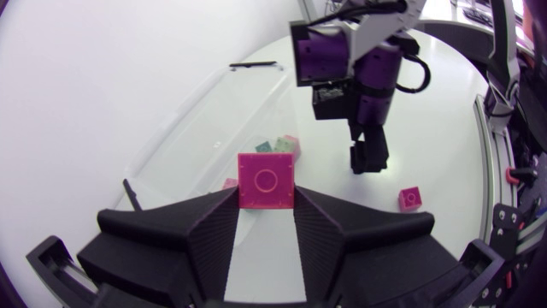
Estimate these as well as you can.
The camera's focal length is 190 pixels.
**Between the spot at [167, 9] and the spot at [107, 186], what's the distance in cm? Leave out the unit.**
64.5

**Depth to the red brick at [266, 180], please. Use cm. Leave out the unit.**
10.2

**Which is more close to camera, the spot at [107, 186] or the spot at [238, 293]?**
spot at [238, 293]

